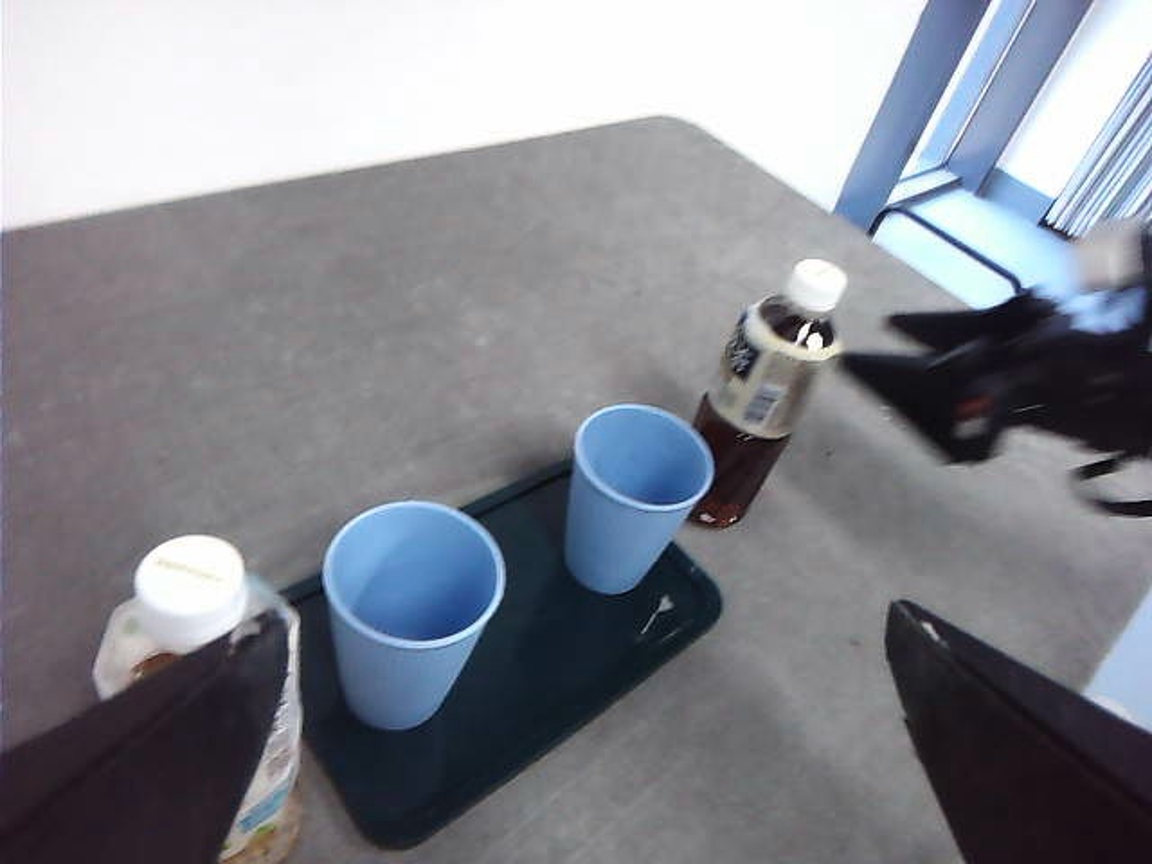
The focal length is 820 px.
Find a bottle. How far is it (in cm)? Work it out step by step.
Position in the image: (782, 342)
Edges: (721, 369), (798, 412)
Size in the image = sqrt((798 - 721)**2 + (412 - 369)**2) = 88 px
Physical size ~ 5.7 cm
Depth = focal length * physical size / size in the image = 820 * 5.7 / 88 = 53.1 cm
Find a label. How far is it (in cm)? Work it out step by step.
Position in the image: (758, 395)
Edges: (722, 357), (806, 394)
Size in the image = sqrt((806 - 722)**2 + (394 - 357)**2) = 92 px
Physical size ~ 5.9 cm
Depth = focal length * physical size / size in the image = 820 * 5.9 / 92 = 52.6 cm
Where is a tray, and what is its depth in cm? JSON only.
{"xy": [562, 648], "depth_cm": 50.9}
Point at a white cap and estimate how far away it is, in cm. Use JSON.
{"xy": [189, 580], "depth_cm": 25.3}
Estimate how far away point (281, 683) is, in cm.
12.1
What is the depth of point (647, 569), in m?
0.543
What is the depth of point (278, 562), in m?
0.505
